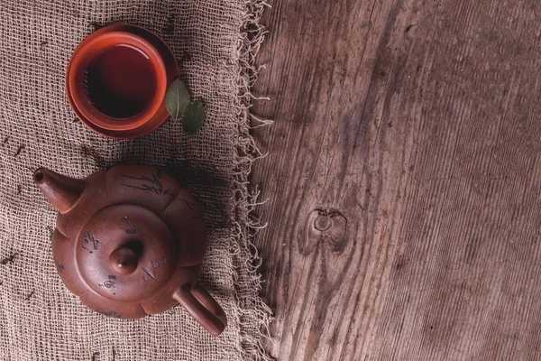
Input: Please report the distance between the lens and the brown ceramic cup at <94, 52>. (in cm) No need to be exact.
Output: 52
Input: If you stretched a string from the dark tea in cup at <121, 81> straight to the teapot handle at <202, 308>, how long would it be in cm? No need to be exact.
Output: 17
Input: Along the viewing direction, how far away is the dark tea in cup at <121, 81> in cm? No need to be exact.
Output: 53
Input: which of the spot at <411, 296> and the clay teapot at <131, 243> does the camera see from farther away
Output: spot at <411, 296>
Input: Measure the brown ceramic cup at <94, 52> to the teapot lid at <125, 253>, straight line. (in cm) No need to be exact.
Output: 15
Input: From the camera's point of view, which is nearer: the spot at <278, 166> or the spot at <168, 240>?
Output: spot at <168, 240>
